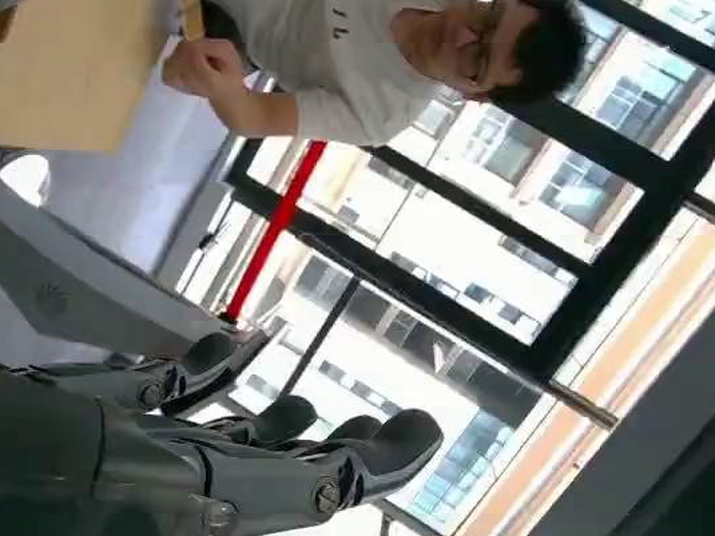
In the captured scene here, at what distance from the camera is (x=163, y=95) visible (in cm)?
244.9

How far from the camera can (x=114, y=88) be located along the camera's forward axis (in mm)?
708

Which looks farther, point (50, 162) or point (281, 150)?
point (281, 150)

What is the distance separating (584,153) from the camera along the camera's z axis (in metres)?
3.416

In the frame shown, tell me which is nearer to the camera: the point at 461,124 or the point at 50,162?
the point at 50,162

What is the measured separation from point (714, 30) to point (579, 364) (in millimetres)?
1941

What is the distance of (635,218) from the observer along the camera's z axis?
136.51 inches

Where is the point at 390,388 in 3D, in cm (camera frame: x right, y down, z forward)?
(21.3, 81.6, 396.0)

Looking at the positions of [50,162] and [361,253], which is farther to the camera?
[361,253]

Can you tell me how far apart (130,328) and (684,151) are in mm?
3120

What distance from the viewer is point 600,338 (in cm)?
369.1

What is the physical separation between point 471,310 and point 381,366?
747 mm

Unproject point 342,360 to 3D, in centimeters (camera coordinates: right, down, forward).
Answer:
(-11.2, 63.5, 398.4)

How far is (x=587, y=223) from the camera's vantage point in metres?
3.519

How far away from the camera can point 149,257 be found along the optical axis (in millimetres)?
3329

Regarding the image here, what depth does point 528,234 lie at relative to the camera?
3548 mm

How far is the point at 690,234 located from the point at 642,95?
0.843 metres

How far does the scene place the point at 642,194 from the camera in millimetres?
3444

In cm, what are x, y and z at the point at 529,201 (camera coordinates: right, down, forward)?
(99.3, -39.0, 354.6)

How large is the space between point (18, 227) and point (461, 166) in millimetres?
2698

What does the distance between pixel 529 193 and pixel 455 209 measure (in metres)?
0.430
